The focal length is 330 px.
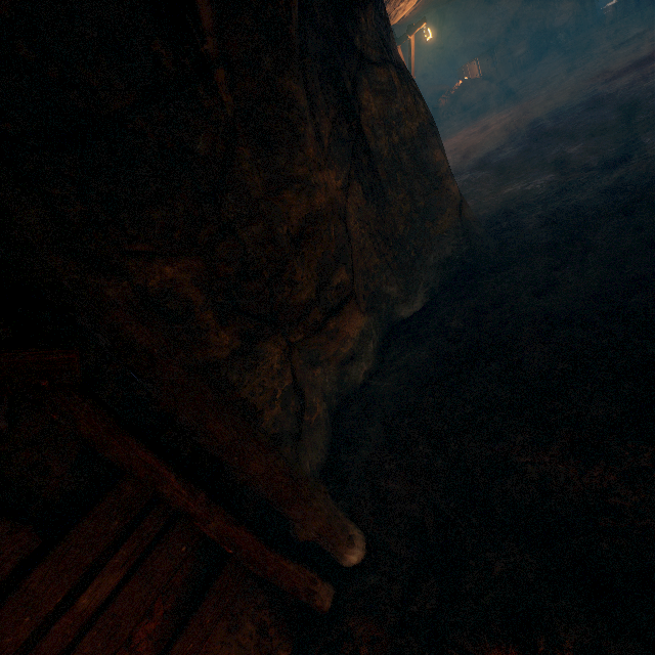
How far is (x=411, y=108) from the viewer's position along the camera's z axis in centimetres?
493

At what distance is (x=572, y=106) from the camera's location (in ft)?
29.3

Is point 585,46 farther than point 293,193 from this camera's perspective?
Yes

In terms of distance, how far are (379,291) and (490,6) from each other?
2531cm

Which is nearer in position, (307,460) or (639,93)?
(307,460)

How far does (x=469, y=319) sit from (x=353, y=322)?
5.45 ft

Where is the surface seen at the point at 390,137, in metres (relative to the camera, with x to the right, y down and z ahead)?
(0.89, -2.69, 4.63)

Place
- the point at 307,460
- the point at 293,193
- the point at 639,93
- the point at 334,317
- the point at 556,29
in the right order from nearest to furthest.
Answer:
1. the point at 293,193
2. the point at 307,460
3. the point at 334,317
4. the point at 639,93
5. the point at 556,29

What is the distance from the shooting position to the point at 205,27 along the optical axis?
2.12 m

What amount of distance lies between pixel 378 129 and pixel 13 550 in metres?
5.20

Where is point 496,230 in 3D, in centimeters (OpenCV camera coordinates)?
(315, -180, 609)

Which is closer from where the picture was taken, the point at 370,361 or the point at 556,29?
the point at 370,361

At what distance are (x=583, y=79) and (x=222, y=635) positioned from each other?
53.0 ft

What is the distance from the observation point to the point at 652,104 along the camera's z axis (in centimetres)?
679

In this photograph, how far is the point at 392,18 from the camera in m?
10.1

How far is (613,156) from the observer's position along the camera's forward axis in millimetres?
6090

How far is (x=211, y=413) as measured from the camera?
6.37ft

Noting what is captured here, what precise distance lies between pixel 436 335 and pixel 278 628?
3.68 m

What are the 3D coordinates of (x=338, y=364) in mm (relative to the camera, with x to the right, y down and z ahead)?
(145, 505, 4426)

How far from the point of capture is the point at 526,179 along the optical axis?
7.27 metres

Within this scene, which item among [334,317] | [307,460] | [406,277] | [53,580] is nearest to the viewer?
[53,580]

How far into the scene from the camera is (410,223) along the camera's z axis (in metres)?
5.20

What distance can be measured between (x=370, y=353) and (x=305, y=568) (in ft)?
9.00
